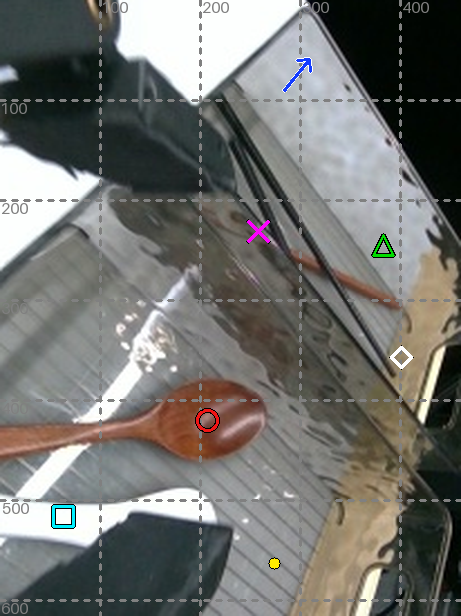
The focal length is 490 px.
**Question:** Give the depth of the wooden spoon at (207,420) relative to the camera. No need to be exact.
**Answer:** 25 centimetres

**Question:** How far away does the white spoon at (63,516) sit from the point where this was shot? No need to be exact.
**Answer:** 21 centimetres

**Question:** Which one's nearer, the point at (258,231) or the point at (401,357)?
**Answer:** the point at (258,231)

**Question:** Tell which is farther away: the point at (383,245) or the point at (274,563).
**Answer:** the point at (383,245)

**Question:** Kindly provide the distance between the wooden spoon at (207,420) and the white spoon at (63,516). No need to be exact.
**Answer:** 8 centimetres

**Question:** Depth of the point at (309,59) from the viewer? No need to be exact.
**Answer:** 31 centimetres

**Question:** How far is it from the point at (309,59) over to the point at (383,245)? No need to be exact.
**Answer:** 15 centimetres

